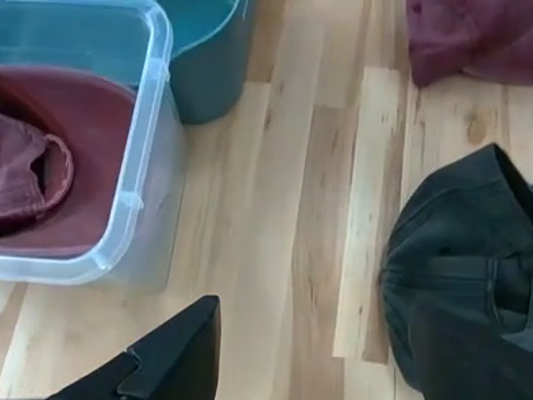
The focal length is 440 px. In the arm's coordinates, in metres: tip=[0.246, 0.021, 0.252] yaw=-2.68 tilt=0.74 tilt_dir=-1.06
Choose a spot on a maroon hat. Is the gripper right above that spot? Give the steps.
Maroon hat: pixel (503, 41)
Where the gripper would land: (316, 393)
Error right in the image ≈ 0.175 m
Error up in the image ≈ 0.295 m
Image right, in the arm's axes = (cos(yaw), sin(yaw)) = (cos(-2.68), sin(-2.68)) = (-0.895, -0.445)
Image up, in the arm's axes = (-sin(yaw), cos(yaw)) = (0.445, -0.895)
Move = error right * image right + error up * image up = 0.175 * (-0.895, -0.445) + 0.295 * (0.445, -0.895) = (-0.025, -0.342) m
Goal = tip + move = (0.246, 0.021) + (-0.025, -0.342) = (0.221, -0.321) m
Length of the move = sqrt((-0.025)^2 + (-0.342)^2) = 0.343 m
Lined up (within 0.02 m)? 0.343 >= 0.02, so no
